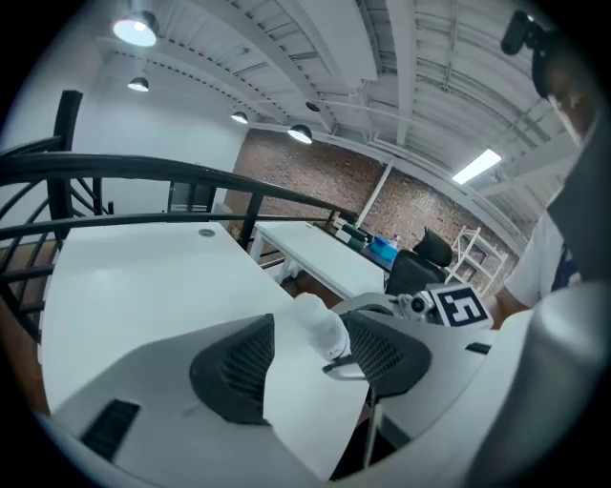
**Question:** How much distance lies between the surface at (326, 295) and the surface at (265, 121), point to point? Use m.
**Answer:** 6.37 meters

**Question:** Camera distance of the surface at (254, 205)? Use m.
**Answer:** 0.86 meters

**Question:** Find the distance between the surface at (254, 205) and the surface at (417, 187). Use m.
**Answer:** 3.58 meters

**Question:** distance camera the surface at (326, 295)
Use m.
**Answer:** 1.77 meters

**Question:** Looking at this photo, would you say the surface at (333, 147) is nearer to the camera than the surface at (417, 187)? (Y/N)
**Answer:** N

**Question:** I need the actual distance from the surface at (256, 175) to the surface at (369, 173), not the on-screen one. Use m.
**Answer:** 3.98 meters

